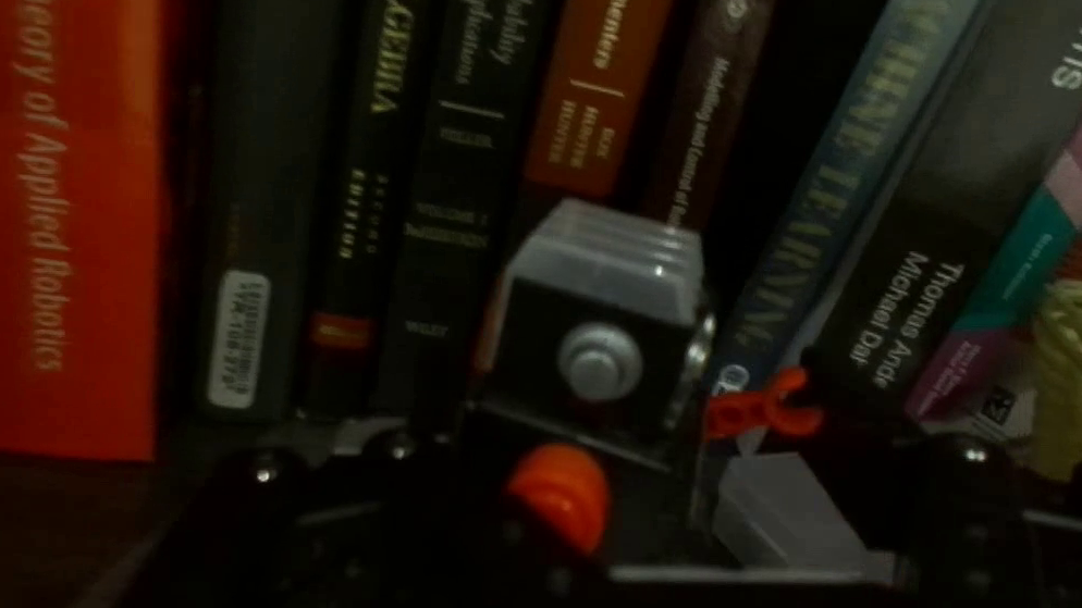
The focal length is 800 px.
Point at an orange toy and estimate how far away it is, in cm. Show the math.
Position in the image: (560, 495)
Opposite edges: (526, 454), (606, 522)
Size in pixels = √((606 - 526)² + (522 - 454)²) = 105 px
Physical size ≈ 1.5 cm
Distance from the camera = focal length · physical size / size in pixels = 800 · 1.5 / 105 = 11.4 cm
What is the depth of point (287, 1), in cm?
20.5
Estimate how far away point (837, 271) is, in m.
0.246
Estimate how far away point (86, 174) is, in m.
0.189
